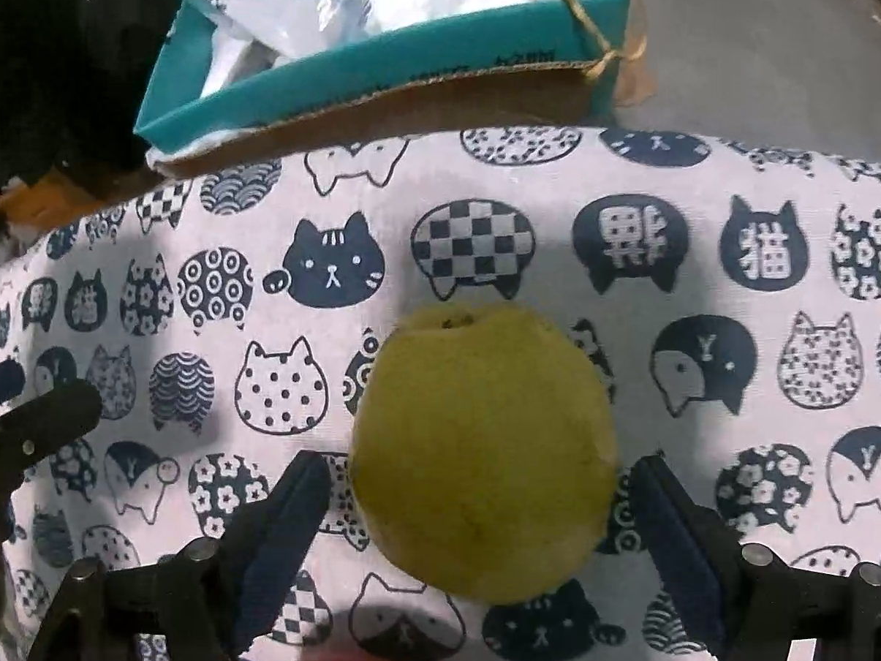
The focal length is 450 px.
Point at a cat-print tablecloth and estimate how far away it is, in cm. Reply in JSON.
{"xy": [823, 278], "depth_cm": 13.0}
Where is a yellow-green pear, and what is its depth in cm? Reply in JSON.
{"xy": [485, 455], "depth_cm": 8.9}
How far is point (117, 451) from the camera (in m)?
0.159
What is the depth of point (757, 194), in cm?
13.1
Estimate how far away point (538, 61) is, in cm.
24.2
